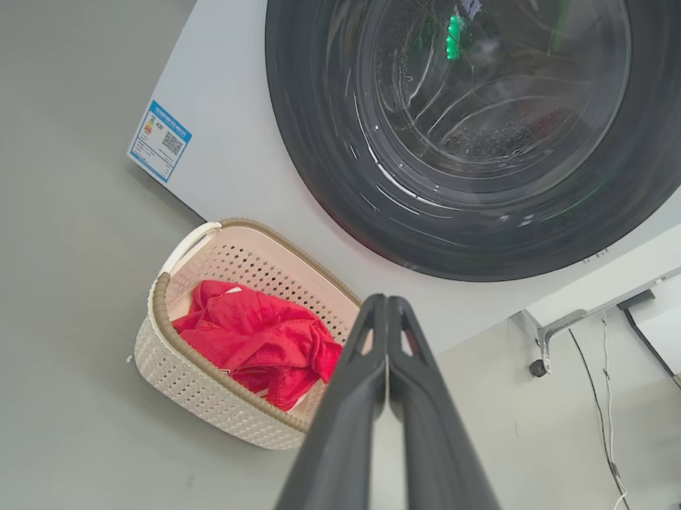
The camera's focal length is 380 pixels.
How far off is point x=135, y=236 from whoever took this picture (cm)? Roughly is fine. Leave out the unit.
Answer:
52
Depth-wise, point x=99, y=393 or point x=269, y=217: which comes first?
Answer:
point x=99, y=393
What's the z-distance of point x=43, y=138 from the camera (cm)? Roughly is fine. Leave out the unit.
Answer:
51
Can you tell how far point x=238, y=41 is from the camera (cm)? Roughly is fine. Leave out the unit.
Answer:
42
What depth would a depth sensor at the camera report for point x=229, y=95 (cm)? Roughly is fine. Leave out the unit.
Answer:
46
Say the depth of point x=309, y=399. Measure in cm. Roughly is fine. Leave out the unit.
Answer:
51
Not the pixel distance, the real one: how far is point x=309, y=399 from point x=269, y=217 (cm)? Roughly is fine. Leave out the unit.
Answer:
25
